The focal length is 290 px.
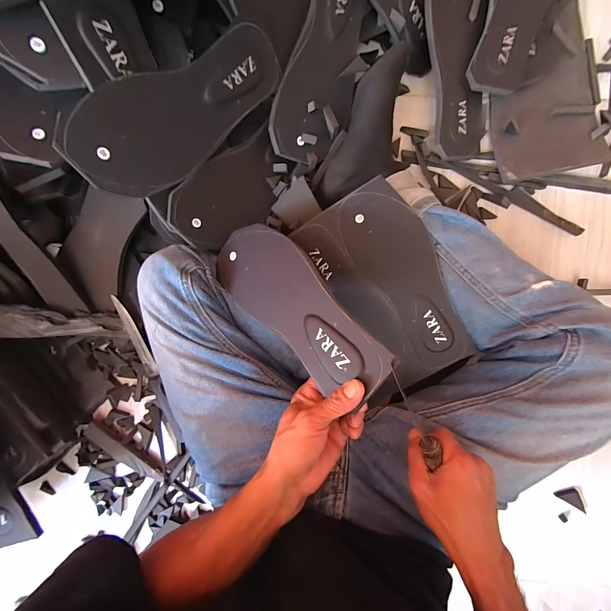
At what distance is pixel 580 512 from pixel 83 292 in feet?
2.841

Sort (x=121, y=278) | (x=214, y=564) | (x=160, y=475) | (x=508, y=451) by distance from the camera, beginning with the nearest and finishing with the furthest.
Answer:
(x=214, y=564) < (x=508, y=451) < (x=121, y=278) < (x=160, y=475)

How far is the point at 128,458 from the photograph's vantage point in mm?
500

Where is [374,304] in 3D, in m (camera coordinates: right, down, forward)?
(0.095, -0.002, 0.397)

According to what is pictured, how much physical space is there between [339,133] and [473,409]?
39.8 centimetres

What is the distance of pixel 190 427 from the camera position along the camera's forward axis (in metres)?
0.370

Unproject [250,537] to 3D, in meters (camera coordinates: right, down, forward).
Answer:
(-0.049, 0.209, 0.262)

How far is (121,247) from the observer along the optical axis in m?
0.419

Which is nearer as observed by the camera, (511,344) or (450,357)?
(511,344)

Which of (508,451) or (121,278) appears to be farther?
(121,278)

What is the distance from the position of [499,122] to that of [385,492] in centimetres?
54.1

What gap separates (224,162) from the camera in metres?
0.371

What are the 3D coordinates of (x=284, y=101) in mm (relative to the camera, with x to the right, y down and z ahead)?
(-28, -262, 373)

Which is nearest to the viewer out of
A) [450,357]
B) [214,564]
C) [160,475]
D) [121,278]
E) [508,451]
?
[214,564]

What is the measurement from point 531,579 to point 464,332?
0.490m

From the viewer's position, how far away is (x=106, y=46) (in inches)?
10.74

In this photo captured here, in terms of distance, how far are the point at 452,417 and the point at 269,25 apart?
556mm

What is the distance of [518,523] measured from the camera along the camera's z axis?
51.2 centimetres

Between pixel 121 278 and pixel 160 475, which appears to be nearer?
pixel 121 278

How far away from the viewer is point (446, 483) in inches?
10.63

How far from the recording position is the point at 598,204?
453 mm

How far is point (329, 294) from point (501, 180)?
0.344 metres

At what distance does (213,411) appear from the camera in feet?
1.209
